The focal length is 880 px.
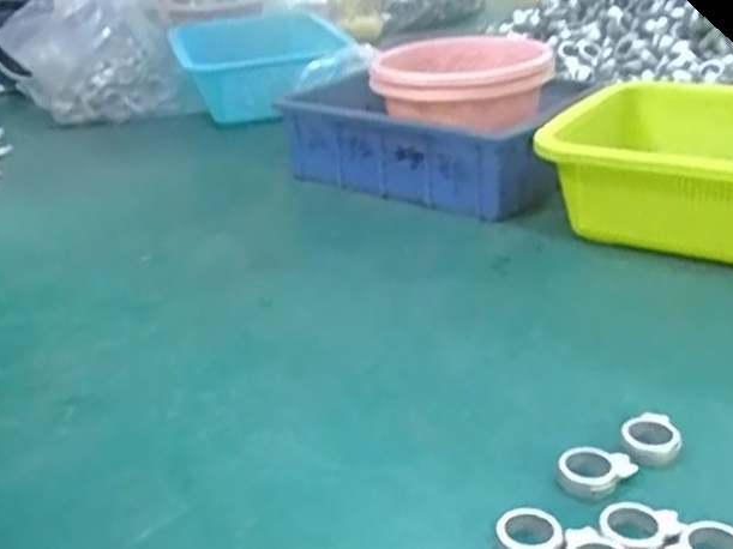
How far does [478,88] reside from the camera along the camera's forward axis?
709mm

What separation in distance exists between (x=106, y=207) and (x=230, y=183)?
11.2 centimetres

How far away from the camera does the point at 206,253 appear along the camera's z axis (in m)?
0.677

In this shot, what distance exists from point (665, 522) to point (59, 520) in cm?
25.8

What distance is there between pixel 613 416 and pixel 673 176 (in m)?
0.200

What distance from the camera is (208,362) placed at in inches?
20.14

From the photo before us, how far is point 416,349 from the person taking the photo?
0.506m

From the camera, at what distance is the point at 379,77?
2.434 feet

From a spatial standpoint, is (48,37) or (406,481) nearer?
(406,481)

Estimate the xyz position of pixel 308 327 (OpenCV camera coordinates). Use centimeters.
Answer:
(-3.5, 3.3, 53.9)

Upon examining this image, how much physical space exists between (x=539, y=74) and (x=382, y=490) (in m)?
0.440

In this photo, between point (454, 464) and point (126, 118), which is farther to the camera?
point (126, 118)

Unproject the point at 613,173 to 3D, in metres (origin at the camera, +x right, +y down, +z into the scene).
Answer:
(0.162, -0.066, 0.583)

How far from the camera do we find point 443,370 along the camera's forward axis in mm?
482

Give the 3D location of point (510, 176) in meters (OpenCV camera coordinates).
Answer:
(0.110, -0.075, 0.676)

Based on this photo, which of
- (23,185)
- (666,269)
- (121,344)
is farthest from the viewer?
(23,185)

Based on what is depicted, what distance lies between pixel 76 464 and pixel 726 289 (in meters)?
0.402

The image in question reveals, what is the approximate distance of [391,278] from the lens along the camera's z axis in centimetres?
59.5

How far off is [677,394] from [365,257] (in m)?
0.251

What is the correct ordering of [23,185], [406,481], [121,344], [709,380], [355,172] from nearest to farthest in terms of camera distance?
[406,481]
[709,380]
[121,344]
[355,172]
[23,185]

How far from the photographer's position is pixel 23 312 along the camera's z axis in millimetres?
574

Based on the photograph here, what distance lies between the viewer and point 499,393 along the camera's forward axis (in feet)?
1.509
